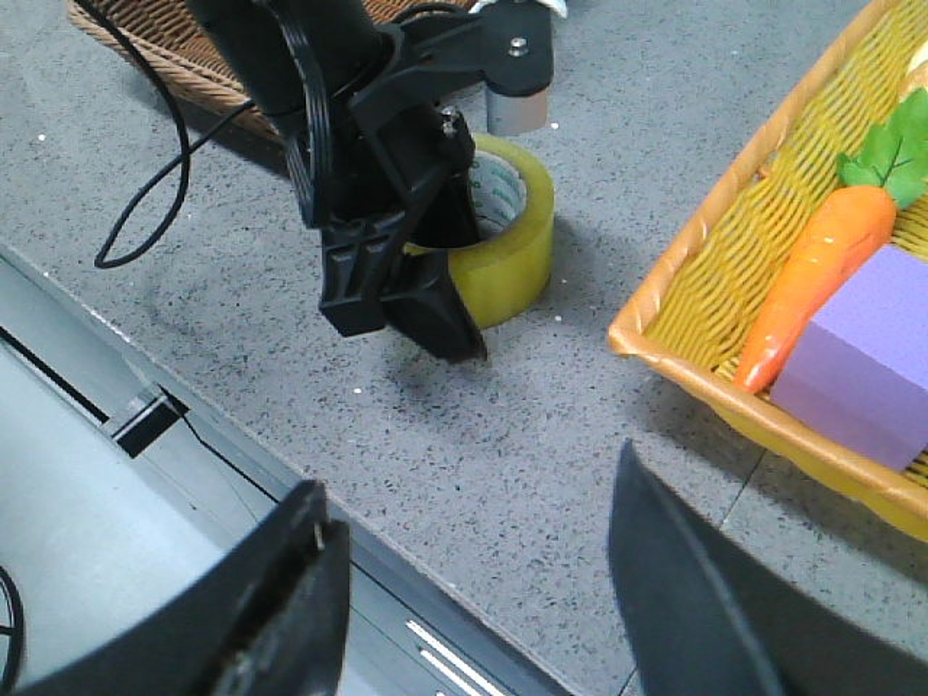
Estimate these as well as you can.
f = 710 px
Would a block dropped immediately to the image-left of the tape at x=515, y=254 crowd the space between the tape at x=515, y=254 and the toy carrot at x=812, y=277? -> No.
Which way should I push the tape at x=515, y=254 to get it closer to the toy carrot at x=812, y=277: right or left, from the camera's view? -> Right.
